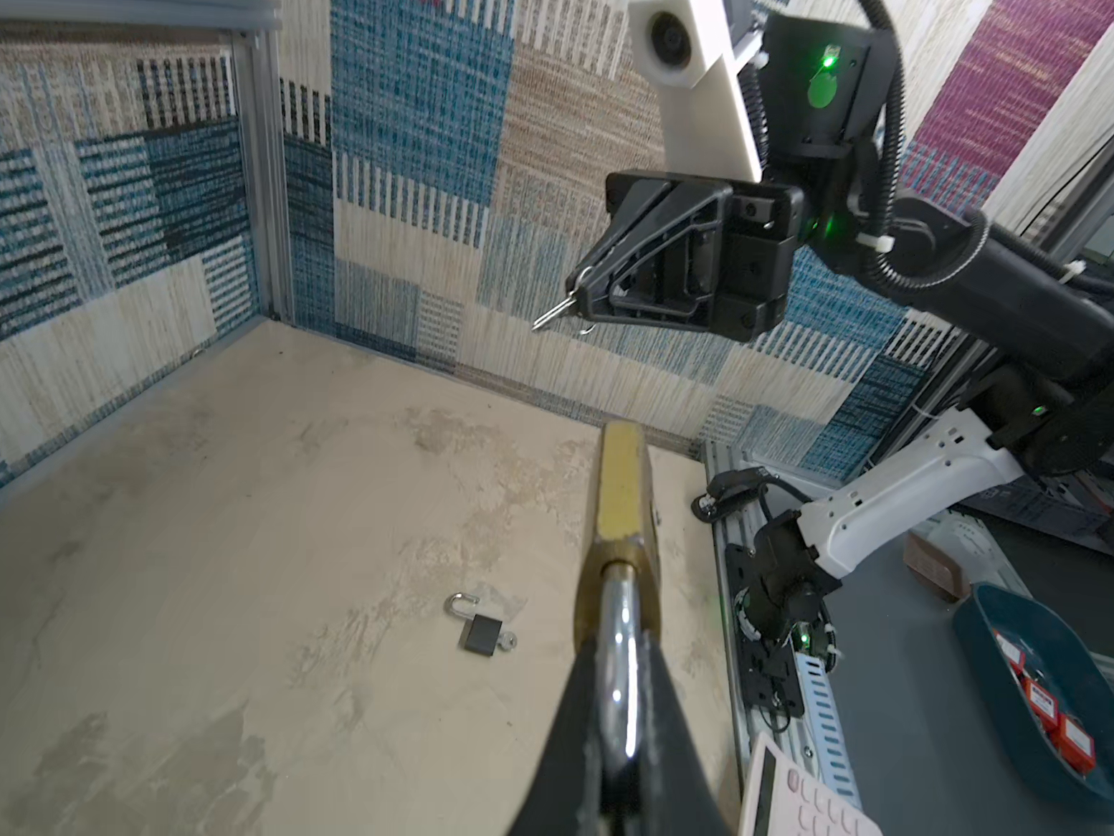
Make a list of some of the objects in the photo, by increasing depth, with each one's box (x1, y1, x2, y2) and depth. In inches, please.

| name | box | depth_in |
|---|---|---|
| black padlock | [446, 592, 516, 657] | 18.6 |
| red and white box | [1052, 713, 1095, 776] | 23.3 |
| red and white box | [1023, 678, 1061, 733] | 24.6 |

